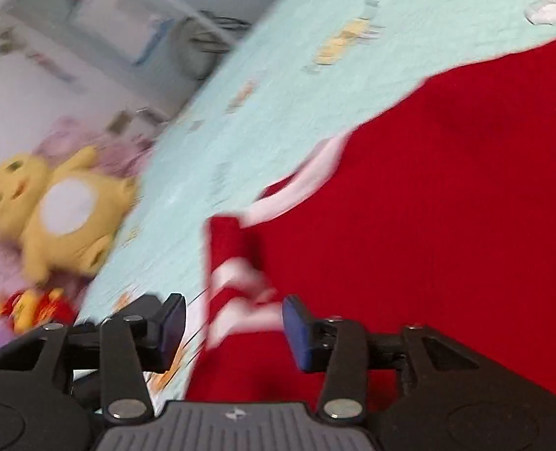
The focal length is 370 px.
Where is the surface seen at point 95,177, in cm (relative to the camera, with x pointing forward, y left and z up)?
(126.0, 68.7, 18.1)

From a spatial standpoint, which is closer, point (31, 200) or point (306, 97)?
point (306, 97)

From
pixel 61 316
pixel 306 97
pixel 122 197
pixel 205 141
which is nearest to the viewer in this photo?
pixel 306 97

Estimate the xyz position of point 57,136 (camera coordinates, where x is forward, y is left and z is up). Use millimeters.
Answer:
(1531, 1079, 440)

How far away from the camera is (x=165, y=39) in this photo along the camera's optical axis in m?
2.064

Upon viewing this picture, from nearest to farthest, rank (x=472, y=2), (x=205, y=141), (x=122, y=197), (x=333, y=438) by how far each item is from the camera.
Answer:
(x=333, y=438), (x=472, y=2), (x=205, y=141), (x=122, y=197)

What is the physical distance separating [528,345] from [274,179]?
0.329m

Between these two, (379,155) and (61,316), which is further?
(61,316)

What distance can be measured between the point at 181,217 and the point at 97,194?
73.6 cm

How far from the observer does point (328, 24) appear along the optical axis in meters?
0.546

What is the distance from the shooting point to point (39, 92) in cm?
174.1

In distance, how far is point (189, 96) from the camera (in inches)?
93.25

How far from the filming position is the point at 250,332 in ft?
0.713

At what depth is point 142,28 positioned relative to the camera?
199.4cm

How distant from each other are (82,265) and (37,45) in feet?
5.809

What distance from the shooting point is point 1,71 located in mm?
1587

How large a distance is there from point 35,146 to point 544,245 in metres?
2.081

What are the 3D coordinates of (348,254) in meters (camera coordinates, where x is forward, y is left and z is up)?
(0.237, -0.046, -0.019)

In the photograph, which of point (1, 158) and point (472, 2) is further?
point (1, 158)

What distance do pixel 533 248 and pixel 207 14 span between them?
2.286 m

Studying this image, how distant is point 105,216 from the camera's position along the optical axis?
1190 millimetres

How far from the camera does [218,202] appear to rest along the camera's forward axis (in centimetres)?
52.7

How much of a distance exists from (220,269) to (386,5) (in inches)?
15.34
